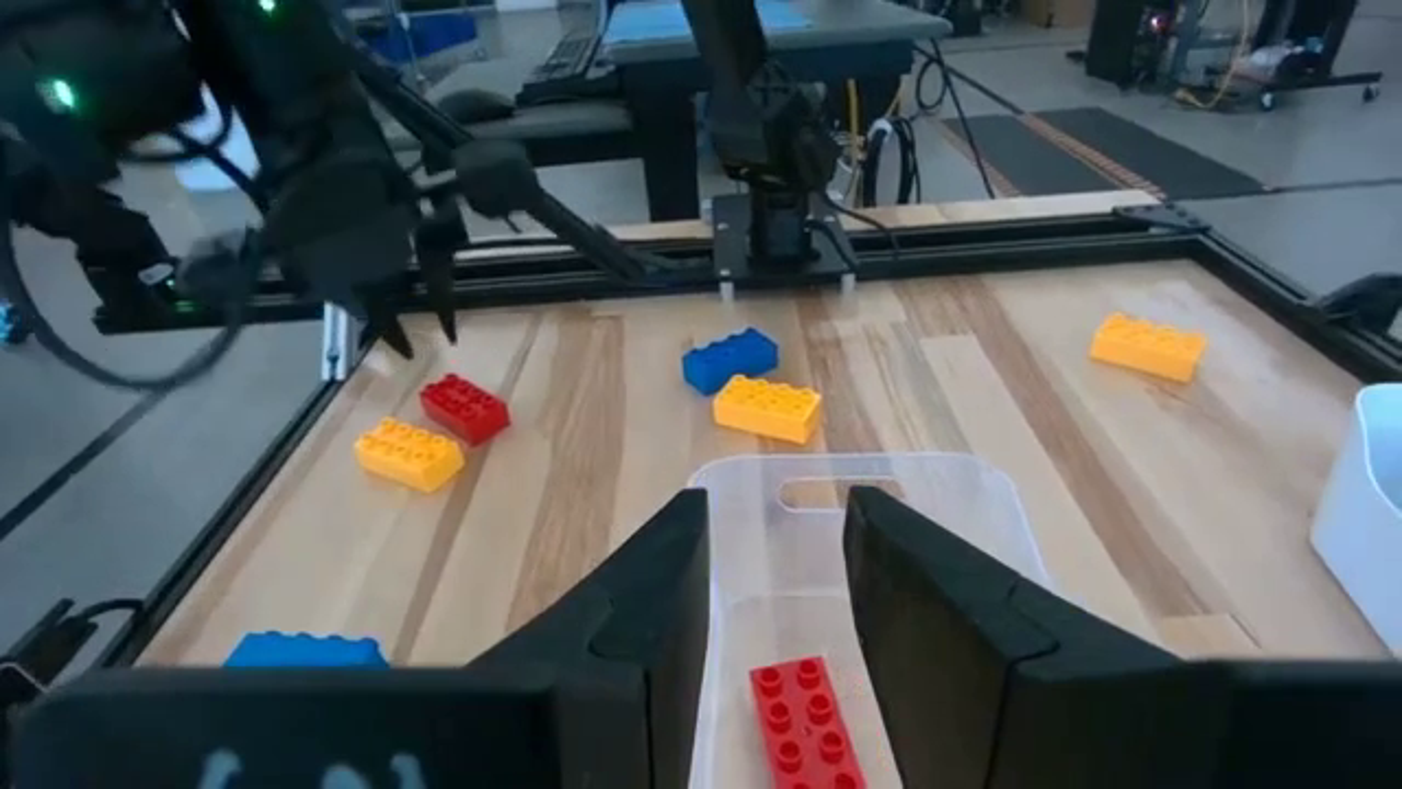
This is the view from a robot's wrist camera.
Longest side of the yellow-orange block seen at (772,408) — how long? Round it.

3 in.

Who is nearer to the camera, the red block seen at (811,755) or the blue block seen at (741,353)?
A) the blue block
B) the red block

B

Please tell me the depth of the yellow-orange block seen at (772,408) as seen from the camera.
A) 5 in
B) 9 in
C) 18 in

C

Before the grasp: does the yellow-orange block seen at (772,408) fit within a 3 in grip aperture?
A) Yes
B) No

A

